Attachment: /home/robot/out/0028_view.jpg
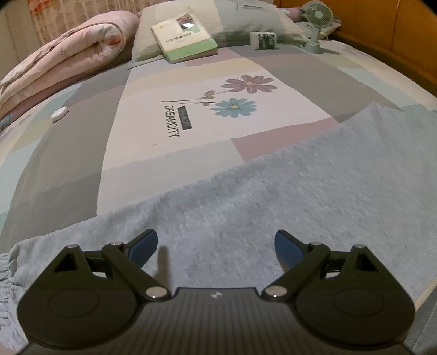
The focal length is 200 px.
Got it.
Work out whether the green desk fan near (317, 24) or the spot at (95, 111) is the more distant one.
green desk fan near (317, 24)

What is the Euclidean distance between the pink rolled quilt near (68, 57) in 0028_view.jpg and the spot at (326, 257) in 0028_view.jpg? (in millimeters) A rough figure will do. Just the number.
1029

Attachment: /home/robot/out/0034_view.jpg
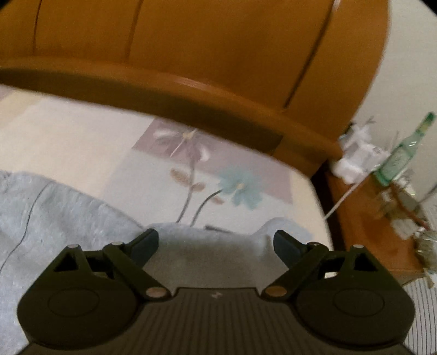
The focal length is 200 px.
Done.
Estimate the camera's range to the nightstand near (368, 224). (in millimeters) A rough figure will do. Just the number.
269

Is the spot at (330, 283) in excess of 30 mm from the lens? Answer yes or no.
Yes

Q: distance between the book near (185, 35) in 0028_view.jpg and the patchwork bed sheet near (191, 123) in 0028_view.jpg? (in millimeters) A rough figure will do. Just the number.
489

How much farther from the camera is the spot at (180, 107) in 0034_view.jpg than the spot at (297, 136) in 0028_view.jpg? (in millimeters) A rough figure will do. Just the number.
39

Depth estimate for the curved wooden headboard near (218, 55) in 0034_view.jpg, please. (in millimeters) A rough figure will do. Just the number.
246

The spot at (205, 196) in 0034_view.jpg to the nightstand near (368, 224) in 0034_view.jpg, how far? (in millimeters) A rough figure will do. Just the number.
279

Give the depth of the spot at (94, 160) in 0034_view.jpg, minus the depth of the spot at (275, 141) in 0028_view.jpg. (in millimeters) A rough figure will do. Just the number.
-36

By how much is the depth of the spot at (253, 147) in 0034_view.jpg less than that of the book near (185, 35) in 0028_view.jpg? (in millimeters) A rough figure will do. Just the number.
224

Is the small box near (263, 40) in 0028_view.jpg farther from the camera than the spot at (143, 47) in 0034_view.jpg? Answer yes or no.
Yes

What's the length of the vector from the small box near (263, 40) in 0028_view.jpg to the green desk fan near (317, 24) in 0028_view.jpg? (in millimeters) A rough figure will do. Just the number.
224

